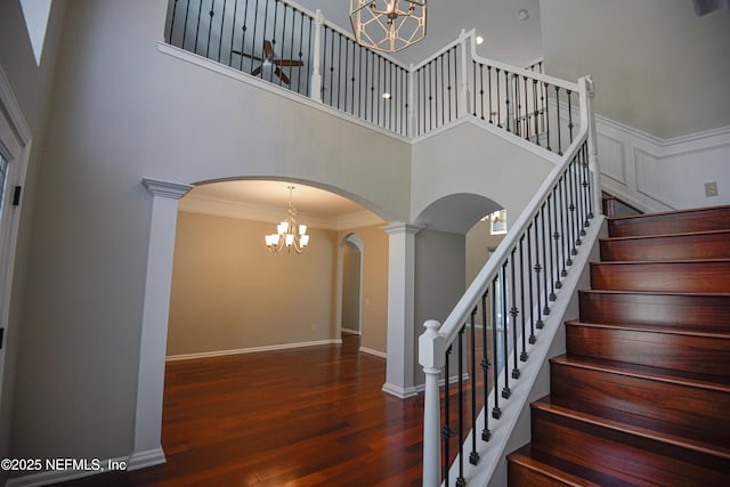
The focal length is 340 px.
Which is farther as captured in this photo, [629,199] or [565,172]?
[629,199]

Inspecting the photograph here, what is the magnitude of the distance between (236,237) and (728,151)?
673 cm

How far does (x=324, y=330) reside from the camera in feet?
24.1

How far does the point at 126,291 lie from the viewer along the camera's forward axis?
2457 millimetres

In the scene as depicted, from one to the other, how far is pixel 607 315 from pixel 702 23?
3.58m

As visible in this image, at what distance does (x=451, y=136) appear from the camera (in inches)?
156

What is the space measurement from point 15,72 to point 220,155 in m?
1.42

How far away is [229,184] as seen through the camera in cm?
518

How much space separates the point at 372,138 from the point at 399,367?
2.82 meters

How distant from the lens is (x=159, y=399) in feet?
8.19

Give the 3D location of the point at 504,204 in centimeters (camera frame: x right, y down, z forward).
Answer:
(140, -39, 339)

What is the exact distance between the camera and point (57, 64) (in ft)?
7.55

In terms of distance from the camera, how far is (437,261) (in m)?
4.71

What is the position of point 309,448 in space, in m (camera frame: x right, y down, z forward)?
(-0.45, 1.66, 2.74)

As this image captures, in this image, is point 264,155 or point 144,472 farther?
point 264,155

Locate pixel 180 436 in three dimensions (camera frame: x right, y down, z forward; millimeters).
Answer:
(-1597, 1671, 2938)

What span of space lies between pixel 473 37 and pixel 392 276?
3004 millimetres

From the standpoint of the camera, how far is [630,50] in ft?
12.7

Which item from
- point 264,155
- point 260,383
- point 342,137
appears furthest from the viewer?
point 260,383

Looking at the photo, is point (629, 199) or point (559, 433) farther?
point (629, 199)

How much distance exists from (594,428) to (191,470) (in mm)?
2560

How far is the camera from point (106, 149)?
245 centimetres

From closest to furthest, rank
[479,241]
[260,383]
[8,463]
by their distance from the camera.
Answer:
[8,463]
[260,383]
[479,241]
